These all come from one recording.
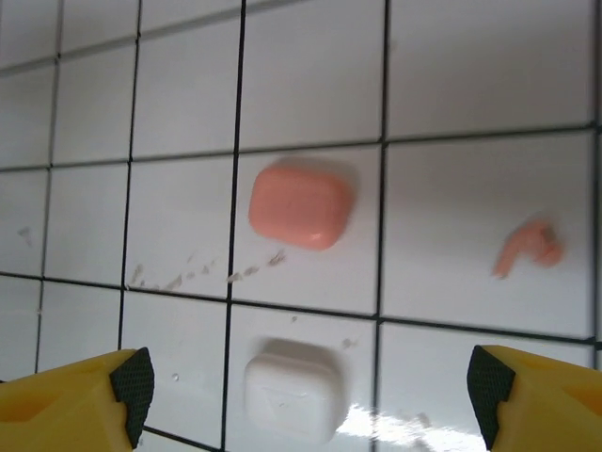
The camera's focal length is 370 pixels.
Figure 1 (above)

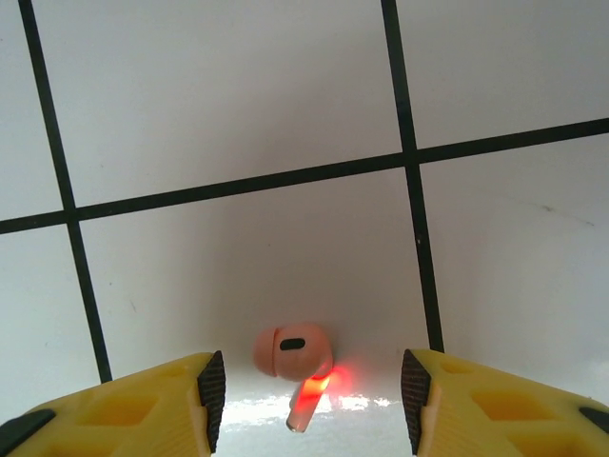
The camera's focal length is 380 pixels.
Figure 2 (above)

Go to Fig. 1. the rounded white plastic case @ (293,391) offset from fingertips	Left by 0.7 centimetres, then down by 11.5 centimetres, then forward by 8.9 centimetres.
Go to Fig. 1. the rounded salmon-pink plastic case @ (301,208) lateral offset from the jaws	Left by 0.2 centimetres.
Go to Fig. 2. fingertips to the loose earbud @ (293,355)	0.7 centimetres.
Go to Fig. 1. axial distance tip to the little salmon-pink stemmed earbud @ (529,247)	8.7 centimetres.
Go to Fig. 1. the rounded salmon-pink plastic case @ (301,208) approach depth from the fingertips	12.5 centimetres.
